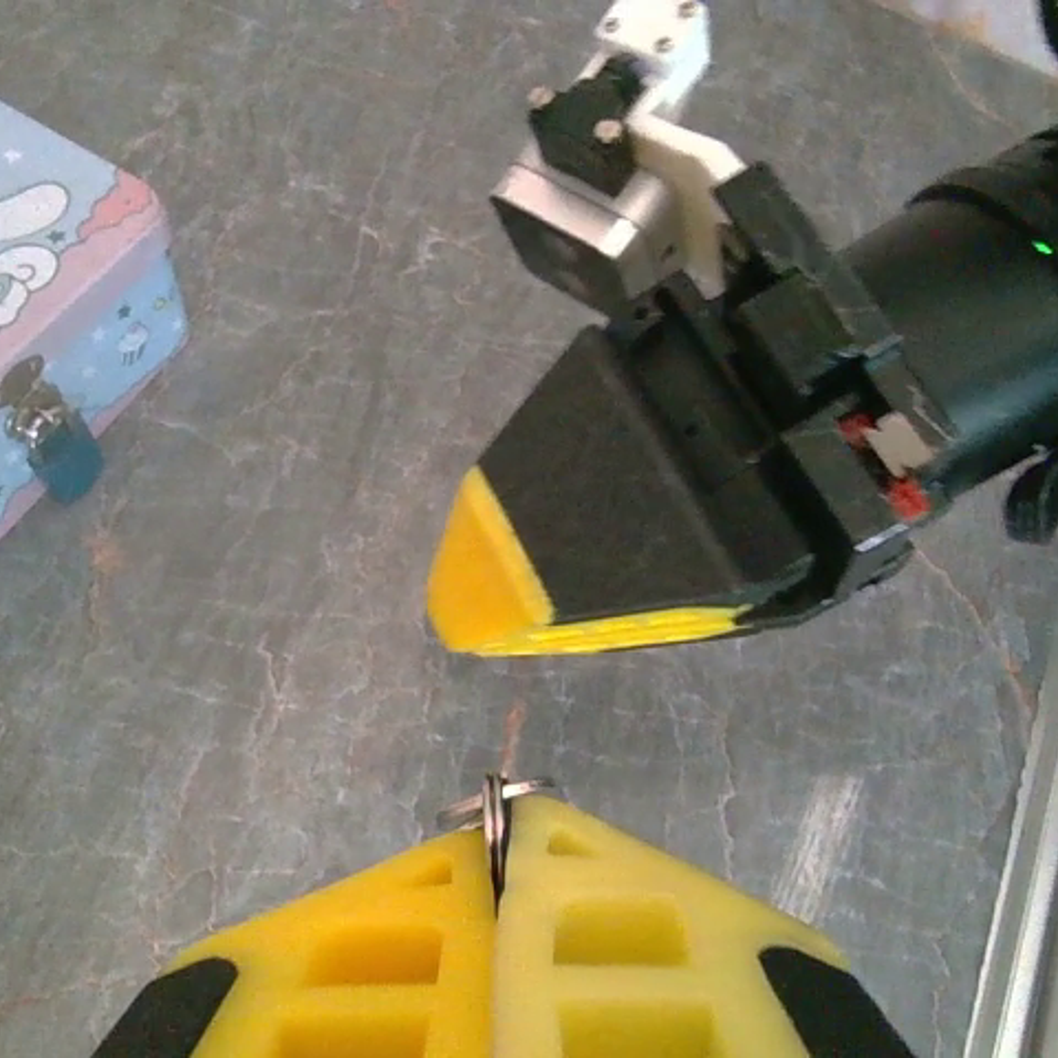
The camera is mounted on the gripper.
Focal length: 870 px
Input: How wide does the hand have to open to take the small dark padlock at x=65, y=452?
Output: 2 cm
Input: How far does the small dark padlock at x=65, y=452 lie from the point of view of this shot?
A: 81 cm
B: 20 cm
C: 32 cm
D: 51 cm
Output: C: 32 cm
